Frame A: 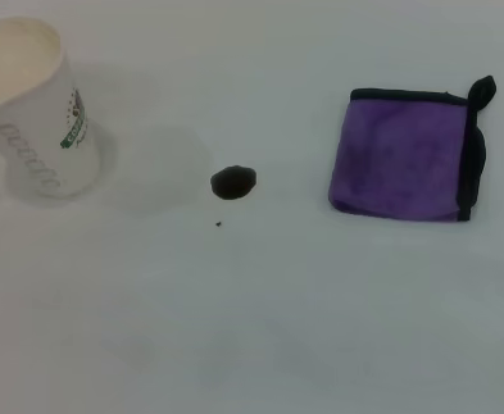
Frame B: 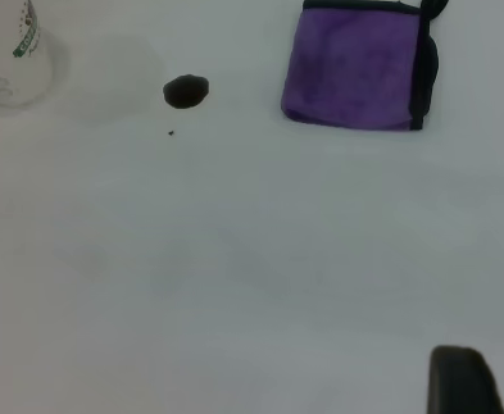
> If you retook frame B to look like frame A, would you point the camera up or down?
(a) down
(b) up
b
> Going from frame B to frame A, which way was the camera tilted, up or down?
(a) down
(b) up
b
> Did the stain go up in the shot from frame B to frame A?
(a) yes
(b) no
b
